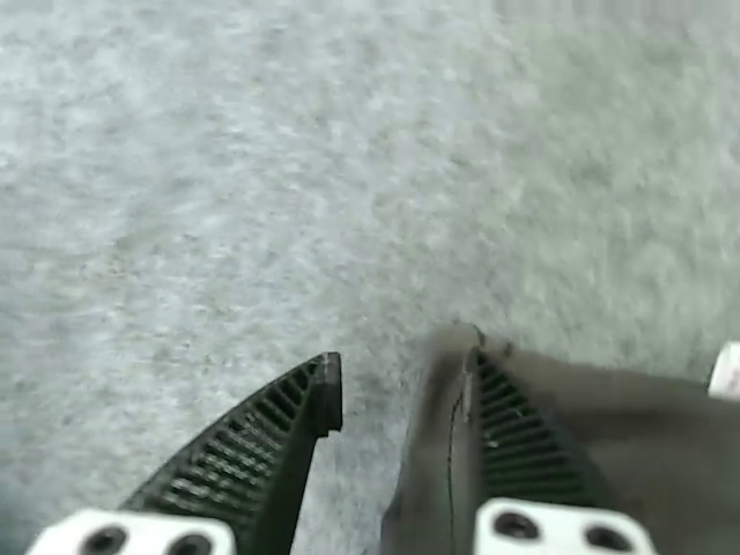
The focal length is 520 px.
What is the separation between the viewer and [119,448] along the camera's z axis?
0.133 m

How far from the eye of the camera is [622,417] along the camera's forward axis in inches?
5.07

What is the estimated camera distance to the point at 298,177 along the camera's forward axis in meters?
0.132

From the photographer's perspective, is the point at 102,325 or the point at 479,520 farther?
the point at 102,325

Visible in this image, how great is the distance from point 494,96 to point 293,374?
0.084 m

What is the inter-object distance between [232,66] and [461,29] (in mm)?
57

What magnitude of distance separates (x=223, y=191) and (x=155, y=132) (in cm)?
2.2

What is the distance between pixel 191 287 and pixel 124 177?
0.031 meters

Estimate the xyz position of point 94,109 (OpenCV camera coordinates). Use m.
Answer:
(-0.064, -0.040, 0.129)

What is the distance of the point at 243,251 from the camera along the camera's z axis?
13.2cm

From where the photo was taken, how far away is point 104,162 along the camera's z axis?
0.130 m

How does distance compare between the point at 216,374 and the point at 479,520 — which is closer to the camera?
the point at 479,520

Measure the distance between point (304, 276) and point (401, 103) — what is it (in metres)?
0.050

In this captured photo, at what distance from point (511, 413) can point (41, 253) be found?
0.380 feet

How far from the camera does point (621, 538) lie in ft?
0.227

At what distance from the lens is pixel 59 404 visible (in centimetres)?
13.2

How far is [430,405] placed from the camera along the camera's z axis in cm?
13.4

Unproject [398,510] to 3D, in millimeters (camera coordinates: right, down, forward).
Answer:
(10, 61, 135)

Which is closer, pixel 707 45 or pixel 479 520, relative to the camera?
pixel 479 520

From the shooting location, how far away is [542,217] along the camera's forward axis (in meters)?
0.134

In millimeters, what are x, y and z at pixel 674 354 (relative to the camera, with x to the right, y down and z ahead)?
(81, 21, 136)
